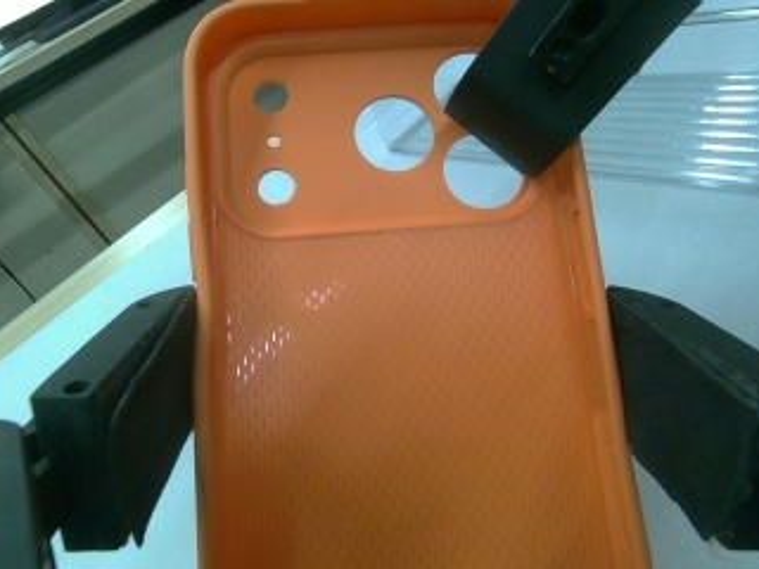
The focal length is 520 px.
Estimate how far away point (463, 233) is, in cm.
9.5
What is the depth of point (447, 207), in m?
0.10
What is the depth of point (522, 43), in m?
0.08
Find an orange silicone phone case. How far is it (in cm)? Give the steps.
Location: (409, 430)
Edge pixels: (201, 292), (601, 279)
Span in the image = √((601 - 201)² + (292 - 279)²) = 400 px
Physical span ≈ 6.8 cm
Depth = focal length · physical span / span in the image = 520 · 6.8 / 400 = 8.8 cm
